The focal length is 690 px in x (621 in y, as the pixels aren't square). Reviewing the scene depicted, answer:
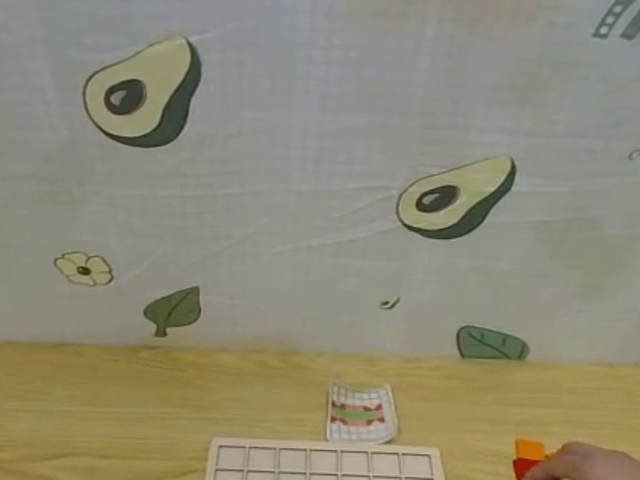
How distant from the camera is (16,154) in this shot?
1.880 feet

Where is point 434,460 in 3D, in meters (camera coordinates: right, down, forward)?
(0.109, 0.235, 0.653)

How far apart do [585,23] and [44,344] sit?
0.638m

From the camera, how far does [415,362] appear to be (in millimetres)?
781

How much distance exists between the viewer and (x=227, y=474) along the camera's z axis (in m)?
0.627

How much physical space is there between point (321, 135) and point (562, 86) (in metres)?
0.183

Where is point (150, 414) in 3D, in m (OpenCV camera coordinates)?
(-0.176, 0.200, 0.690)

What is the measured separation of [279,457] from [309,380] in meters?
0.117

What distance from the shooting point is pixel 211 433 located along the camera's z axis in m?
0.667

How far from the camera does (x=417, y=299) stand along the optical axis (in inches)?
28.13

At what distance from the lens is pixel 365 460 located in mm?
650

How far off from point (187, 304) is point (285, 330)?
11.6 cm

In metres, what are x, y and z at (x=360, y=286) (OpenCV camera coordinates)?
(0.040, 0.053, 0.701)

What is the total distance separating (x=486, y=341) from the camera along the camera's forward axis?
766mm

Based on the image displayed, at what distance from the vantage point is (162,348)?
772 millimetres

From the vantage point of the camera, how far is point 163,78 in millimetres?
525
